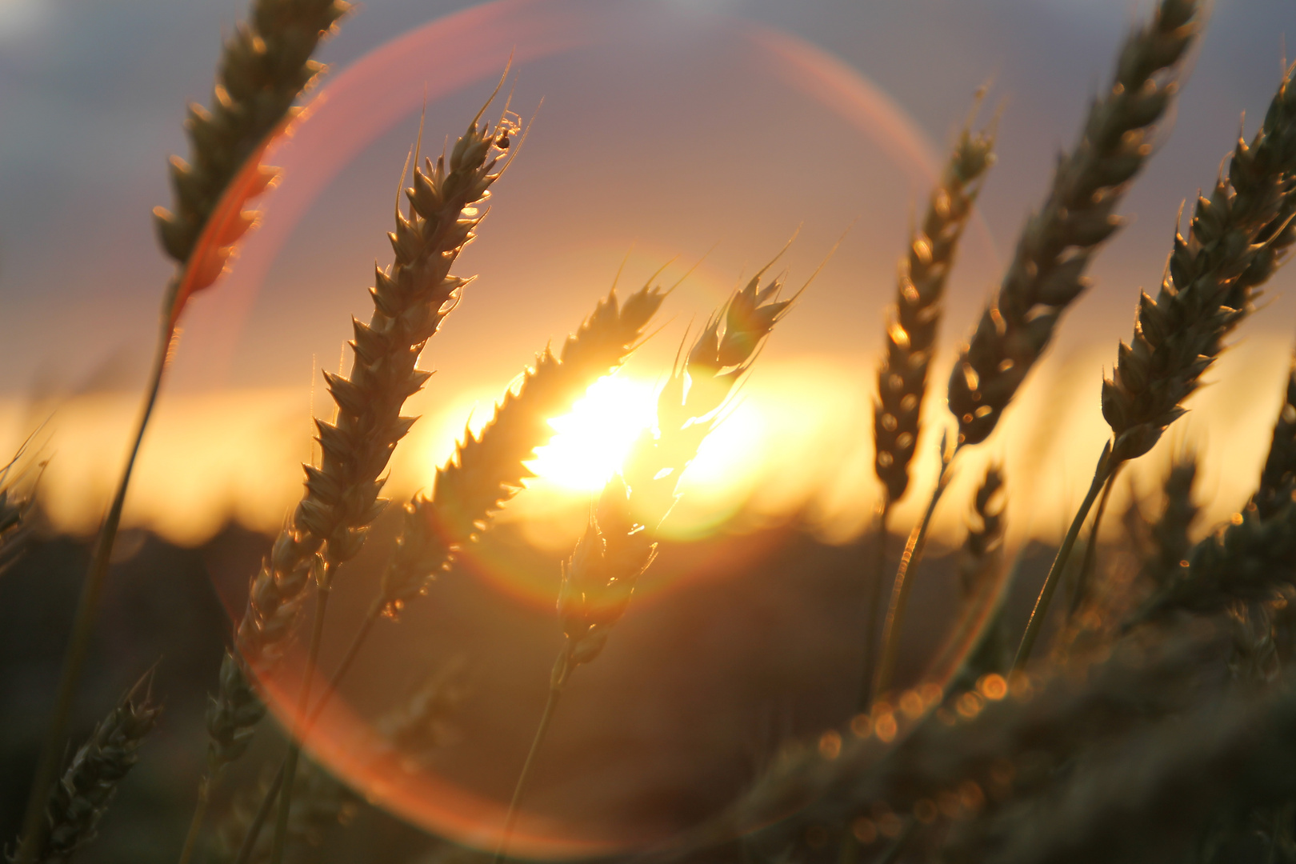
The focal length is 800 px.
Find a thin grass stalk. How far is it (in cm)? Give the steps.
Position in the image: (906, 581)
Opposite edges: (873, 700), (945, 441)
Apparent size = √((945 − 873)² + (700 − 441)²) = 269 px
Real size ≈ 4.8 cm
Distance from the camera = focal length × real size / apparent size = 800 × 4.8 / 269 = 14.3 cm
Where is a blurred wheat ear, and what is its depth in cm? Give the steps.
Position in the image: (915, 345)
Opposite edges: (858, 702), (982, 91)
Apparent size = √((982 − 858)² + (702 − 91)²) = 623 px
Real size ≈ 12.6 cm
Distance from the camera = focal length × real size / apparent size = 800 × 12.6 / 623 = 16.2 cm
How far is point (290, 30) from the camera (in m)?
0.101
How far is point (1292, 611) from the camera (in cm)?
12.3
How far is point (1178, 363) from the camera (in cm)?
11.8
